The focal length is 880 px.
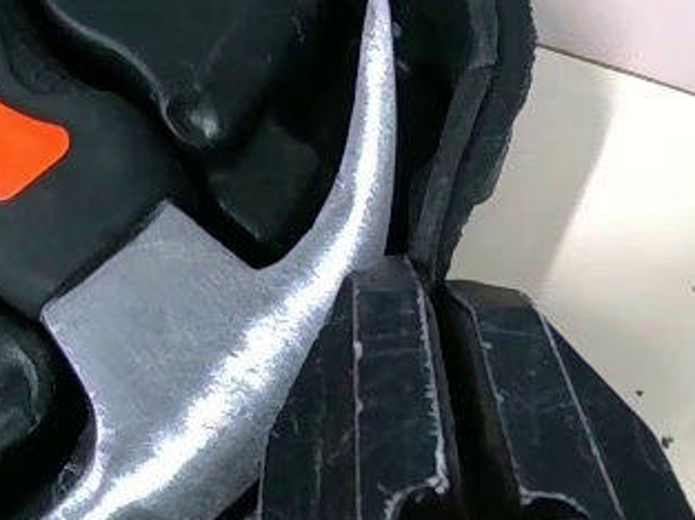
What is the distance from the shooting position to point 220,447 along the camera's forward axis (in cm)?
10.6

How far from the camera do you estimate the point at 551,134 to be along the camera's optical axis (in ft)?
0.430

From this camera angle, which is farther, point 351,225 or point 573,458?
point 351,225

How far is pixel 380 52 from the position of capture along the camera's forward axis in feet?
0.412

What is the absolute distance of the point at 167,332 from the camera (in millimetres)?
112

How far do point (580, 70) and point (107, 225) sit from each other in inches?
2.92

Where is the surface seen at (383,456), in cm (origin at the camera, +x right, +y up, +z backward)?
(0.3, -1.5, -6.7)

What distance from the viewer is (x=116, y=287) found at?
11.4cm

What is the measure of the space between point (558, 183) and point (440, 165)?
0.83 inches

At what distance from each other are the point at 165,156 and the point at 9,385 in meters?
0.037

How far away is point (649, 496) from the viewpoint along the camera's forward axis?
0.065 m

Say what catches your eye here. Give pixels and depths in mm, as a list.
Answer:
- hammer (176, 390): 109 mm

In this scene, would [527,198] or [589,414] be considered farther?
[527,198]

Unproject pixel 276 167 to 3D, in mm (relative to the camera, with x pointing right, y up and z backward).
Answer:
(-10, 13, -128)

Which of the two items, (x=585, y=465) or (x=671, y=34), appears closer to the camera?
(x=585, y=465)

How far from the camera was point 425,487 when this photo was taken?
0.211 feet

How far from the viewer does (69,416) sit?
116mm

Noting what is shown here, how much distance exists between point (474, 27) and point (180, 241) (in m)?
0.050
